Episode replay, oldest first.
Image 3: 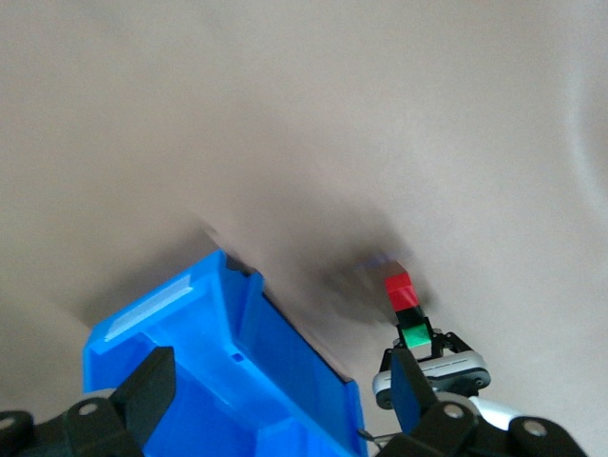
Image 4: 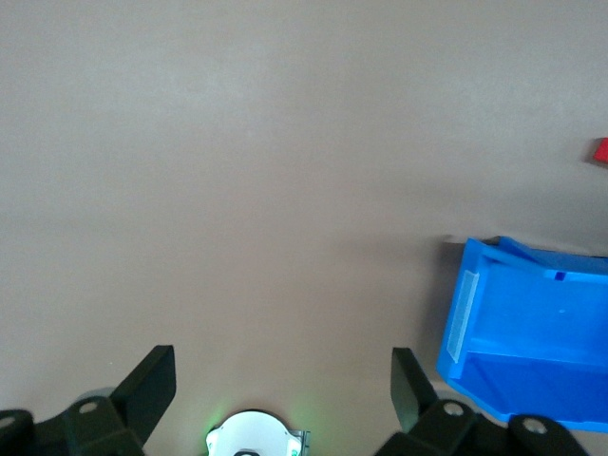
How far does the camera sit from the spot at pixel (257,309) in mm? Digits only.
653
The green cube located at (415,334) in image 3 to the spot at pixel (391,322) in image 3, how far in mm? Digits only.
80
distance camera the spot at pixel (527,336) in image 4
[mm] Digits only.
637
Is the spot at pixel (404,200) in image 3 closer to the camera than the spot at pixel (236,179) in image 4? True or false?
true
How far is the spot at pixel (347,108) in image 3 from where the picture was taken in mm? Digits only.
406
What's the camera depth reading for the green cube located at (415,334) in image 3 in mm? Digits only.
461
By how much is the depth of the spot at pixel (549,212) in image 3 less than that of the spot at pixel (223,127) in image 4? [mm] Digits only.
128
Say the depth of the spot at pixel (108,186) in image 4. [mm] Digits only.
606
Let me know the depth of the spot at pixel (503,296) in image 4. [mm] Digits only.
619
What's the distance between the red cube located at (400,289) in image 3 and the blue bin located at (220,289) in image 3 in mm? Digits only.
224
